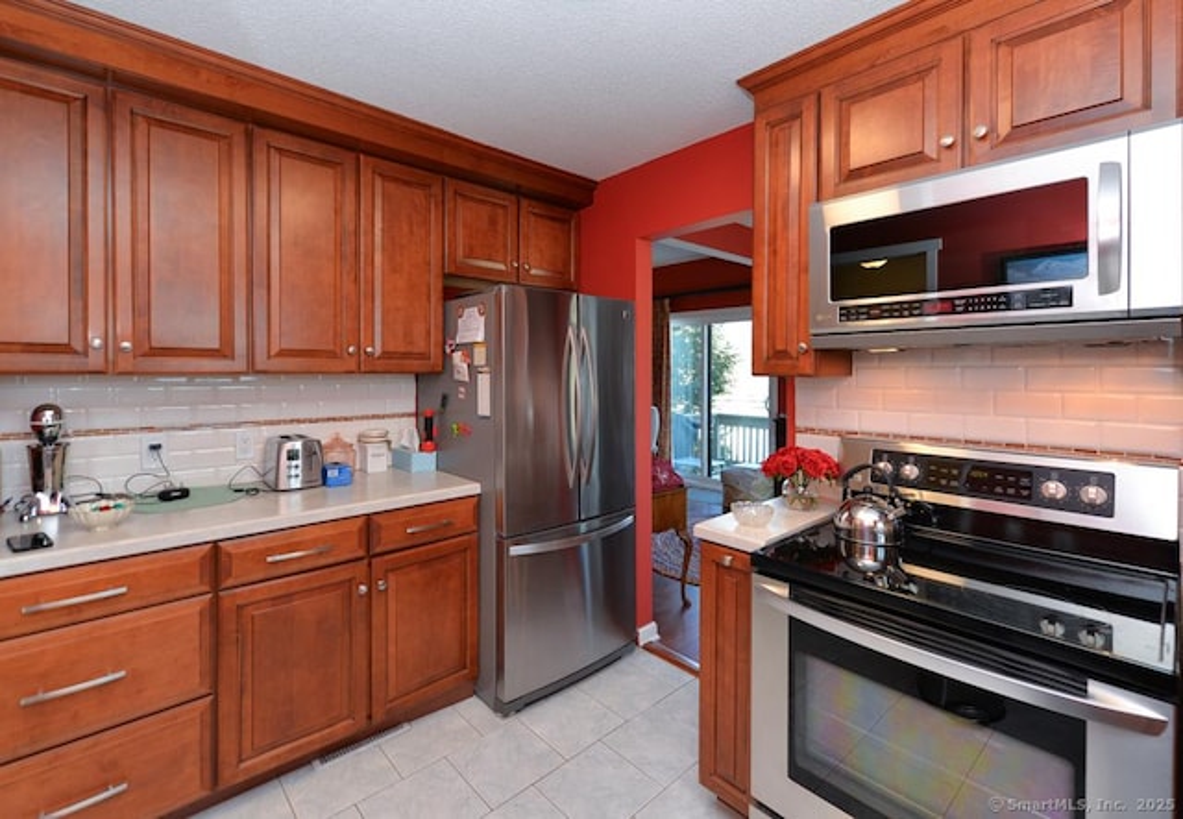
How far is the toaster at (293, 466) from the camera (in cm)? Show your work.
Edges: (263, 462), (324, 462)
Physical size ≈ 25.3 cm
Size in the image = 324 - 263 = 61 px
Focal length ≈ 540 px
Distance = focal length * physical size / size in the image = 540 * 25.3 / 61 = 224.0 cm
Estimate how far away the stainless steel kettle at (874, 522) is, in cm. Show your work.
Edges: (871, 464), (867, 576)
Physical size ≈ 31.9 cm
Size in the image = sqrt((871 - 867)^2 + (576 - 464)^2) = 112 px
Distance = focal length * physical size / size in the image = 540 * 31.9 / 112 = 153.8 cm
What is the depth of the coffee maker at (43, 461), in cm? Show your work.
Edges: (44, 403), (43, 515)
Physical size ≈ 37.9 cm
Size in the image = sqrt((44 - 43)^2 + (515 - 403)^2) = 112 px
Distance = focal length * physical size / size in the image = 540 * 37.9 / 112 = 182.7 cm
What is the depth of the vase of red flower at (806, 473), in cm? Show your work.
Edges: (768, 455), (815, 502)
Physical size ≈ 23.3 cm
Size in the image = sqrt((815 - 768)^2 + (502 - 455)^2) = 66 px
Distance = focal length * physical size / size in the image = 540 * 23.3 / 66 = 190.6 cm
